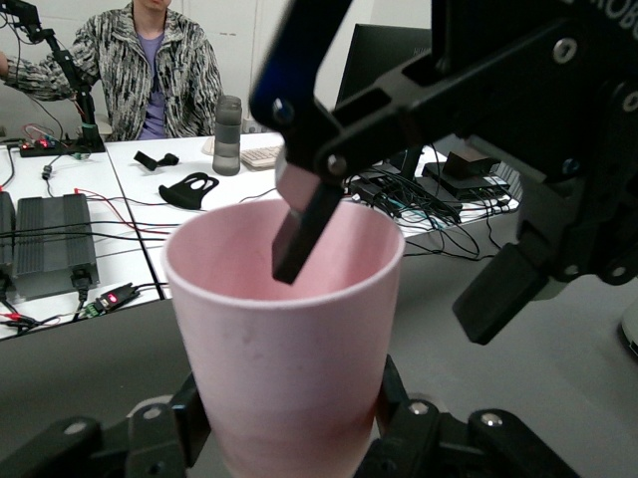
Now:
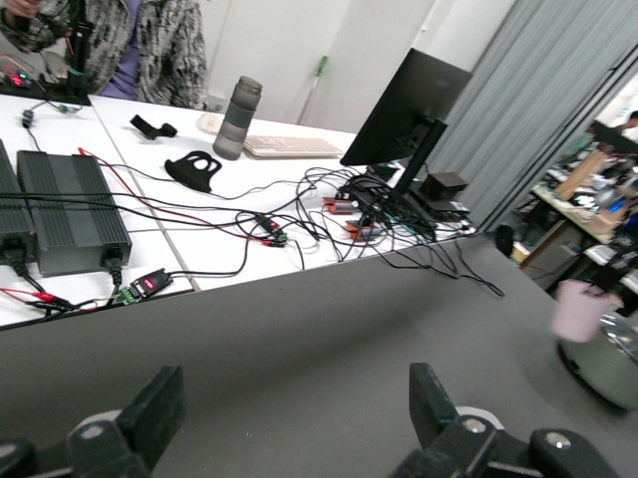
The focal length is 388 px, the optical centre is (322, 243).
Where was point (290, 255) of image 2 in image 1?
hidden
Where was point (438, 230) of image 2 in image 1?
[465, 210]
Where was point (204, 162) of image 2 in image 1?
[201, 182]
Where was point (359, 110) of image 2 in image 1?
hidden
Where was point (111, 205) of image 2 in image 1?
[85, 233]
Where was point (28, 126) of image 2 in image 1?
[47, 178]
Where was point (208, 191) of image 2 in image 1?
[198, 208]
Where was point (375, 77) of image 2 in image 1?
hidden
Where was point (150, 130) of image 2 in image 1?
[149, 163]
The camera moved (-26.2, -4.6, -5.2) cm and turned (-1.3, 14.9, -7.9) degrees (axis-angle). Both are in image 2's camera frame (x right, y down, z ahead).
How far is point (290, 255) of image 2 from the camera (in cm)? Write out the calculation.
Same point in image 1: hidden, so can't triangulate
Depth ≈ 85.2 cm
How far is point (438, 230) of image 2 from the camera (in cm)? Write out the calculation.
Same point in image 1: (465, 210)
Lens distortion: small
Without the rotation = (465, 210) rotated by (1.3, -14.9, 7.9) degrees = (362, 215)
Parallax in x = 362 − 438 = -76 px
Pixels from centre = 362 − 322 = 40 px
Depth = (focal length × move right − pixels from centre × move ahead) / parallax = (388 × (-26.2) − 40 × (-5.2)) / (-76) = (-10165.6 − (-208)) / (-76) = -9957.6 / (-76) = 131.0 cm
